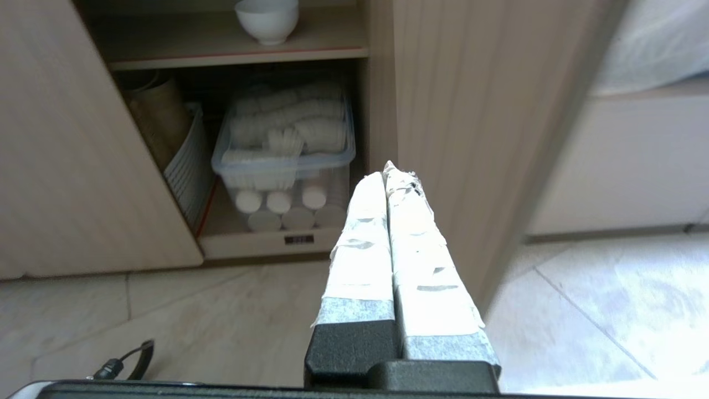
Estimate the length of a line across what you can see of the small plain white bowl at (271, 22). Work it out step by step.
Real size ≈ 10.1 cm
Edge pixels: (240, 22), (297, 22)
Size in the image = 297 - 240 = 57 px
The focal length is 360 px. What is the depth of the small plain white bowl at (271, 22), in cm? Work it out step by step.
Depth = focal length * real size / size in the image = 360 * 10.1 / 57 = 63.8 cm
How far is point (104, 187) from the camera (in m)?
0.670
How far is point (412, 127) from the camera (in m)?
0.440
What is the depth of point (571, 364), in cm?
71.6
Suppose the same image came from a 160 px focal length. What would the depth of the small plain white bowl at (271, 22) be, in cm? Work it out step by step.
Depth = focal length * real size / size in the image = 160 * 10.1 / 57 = 28.4 cm
